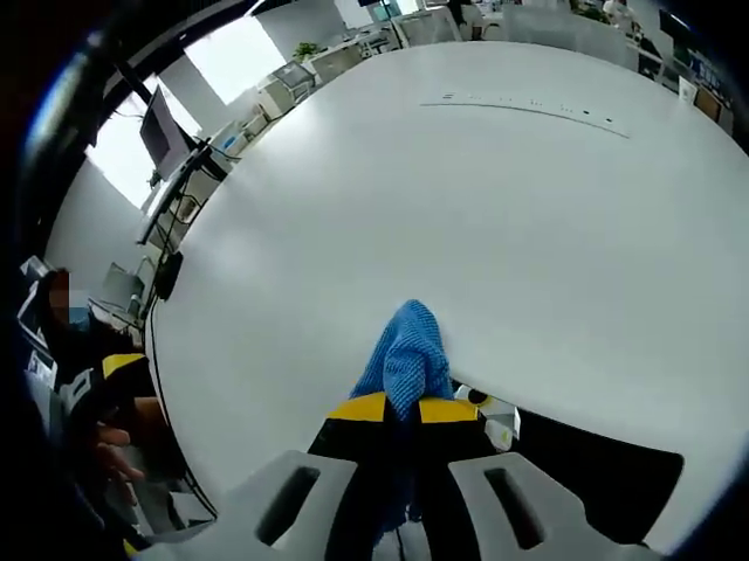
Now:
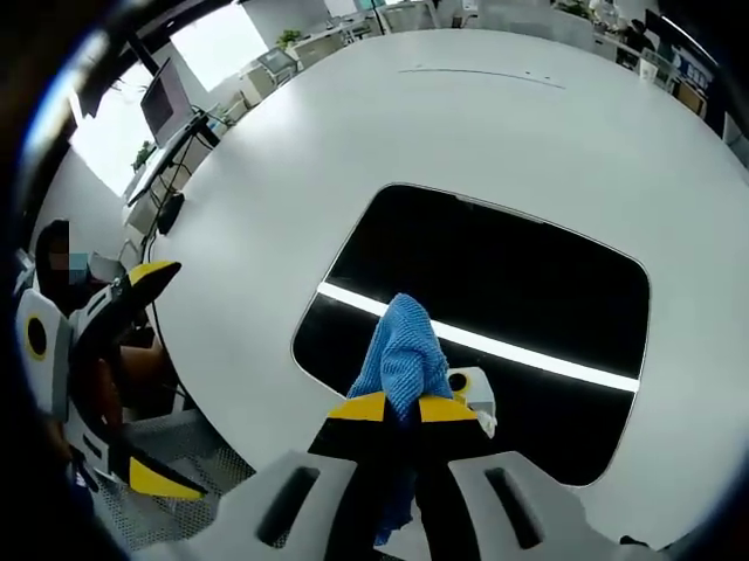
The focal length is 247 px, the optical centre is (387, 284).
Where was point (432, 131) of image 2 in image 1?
[477, 239]
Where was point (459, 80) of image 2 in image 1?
[504, 124]
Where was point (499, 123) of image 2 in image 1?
[569, 222]
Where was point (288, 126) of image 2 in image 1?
[286, 186]
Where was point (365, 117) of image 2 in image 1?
[380, 191]
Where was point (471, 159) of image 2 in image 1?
[531, 311]
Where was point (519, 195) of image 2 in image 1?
[583, 385]
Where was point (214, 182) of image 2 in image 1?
[209, 251]
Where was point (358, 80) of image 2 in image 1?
[372, 115]
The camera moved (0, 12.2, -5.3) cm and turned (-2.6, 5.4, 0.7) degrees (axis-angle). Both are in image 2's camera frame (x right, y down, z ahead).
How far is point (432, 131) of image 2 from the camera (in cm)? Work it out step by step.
Same point in image 1: (477, 239)
Lens distortion: too large to triangulate
Depth by eye: about 22.2 cm
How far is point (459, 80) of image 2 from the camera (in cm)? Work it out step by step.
Same point in image 1: (504, 124)
Lens distortion: too large to triangulate
Depth by eye: about 27.4 cm
